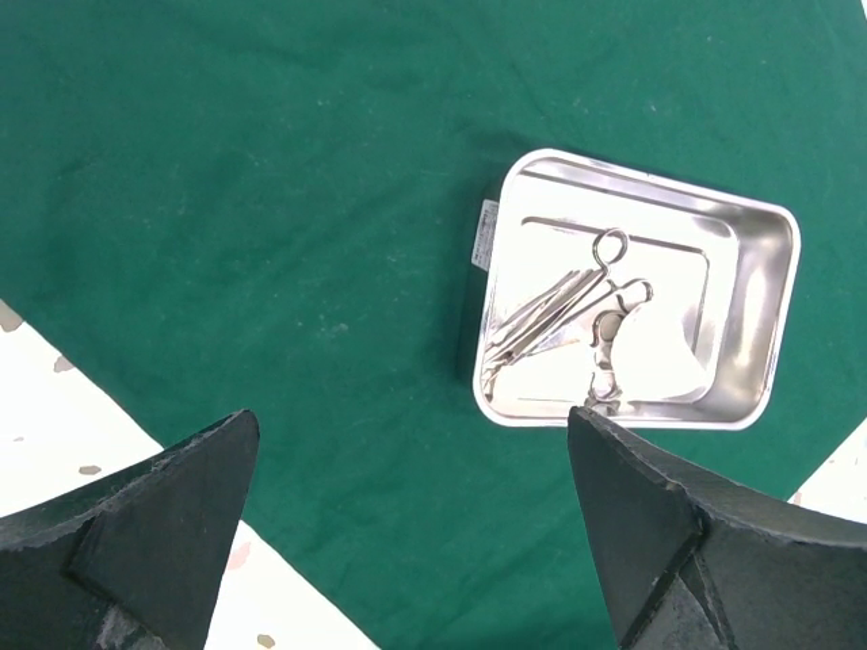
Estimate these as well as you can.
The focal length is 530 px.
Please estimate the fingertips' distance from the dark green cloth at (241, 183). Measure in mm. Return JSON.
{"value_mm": 192}
